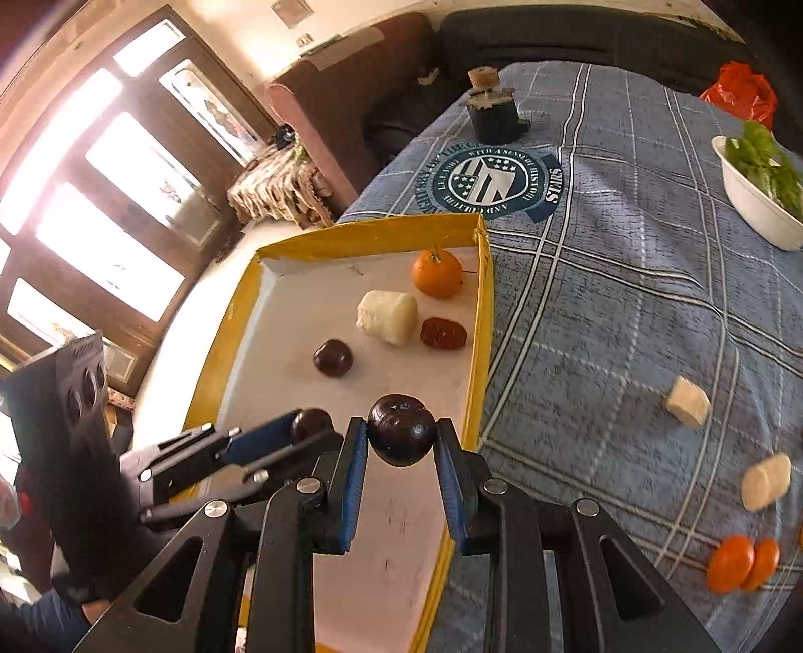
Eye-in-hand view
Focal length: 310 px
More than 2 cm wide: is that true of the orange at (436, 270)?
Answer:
Yes.
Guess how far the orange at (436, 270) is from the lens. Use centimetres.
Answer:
20.7 cm.
